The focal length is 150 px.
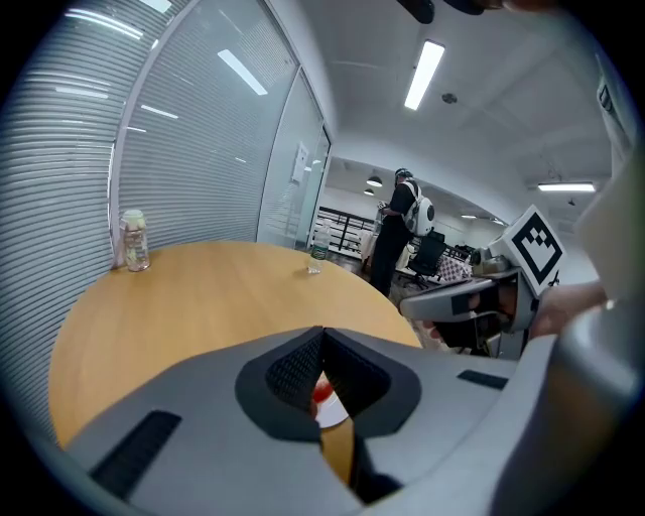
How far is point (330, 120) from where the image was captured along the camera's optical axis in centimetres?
208.6

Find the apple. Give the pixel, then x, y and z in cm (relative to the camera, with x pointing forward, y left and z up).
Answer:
(320, 390), at (15.3, 0.2, -16.6)

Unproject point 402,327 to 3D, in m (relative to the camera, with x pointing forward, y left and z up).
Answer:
(0.406, -0.242, -0.213)

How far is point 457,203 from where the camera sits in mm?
3458

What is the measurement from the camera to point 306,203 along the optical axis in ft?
8.330

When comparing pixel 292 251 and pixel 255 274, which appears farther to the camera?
pixel 292 251

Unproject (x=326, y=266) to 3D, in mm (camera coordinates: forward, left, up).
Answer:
(727, -16, -46)

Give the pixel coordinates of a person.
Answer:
[398, 227]

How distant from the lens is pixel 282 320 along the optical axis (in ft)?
1.112

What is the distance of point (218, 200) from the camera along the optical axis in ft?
2.631

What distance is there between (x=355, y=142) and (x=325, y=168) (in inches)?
35.17

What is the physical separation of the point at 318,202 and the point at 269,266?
2.824 meters

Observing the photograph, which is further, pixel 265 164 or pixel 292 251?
pixel 265 164

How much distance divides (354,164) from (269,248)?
365.1cm

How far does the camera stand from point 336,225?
12.257ft

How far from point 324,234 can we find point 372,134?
340.7 centimetres

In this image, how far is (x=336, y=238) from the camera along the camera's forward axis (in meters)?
3.699

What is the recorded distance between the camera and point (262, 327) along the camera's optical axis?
0.999ft

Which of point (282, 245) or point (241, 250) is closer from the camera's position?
point (241, 250)
